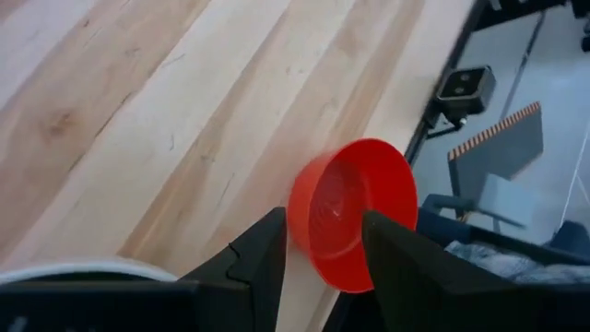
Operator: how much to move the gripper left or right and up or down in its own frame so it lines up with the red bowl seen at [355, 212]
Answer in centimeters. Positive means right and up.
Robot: [4.4, -8.1]
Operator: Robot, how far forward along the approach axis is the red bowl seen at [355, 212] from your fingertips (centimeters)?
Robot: 15.8
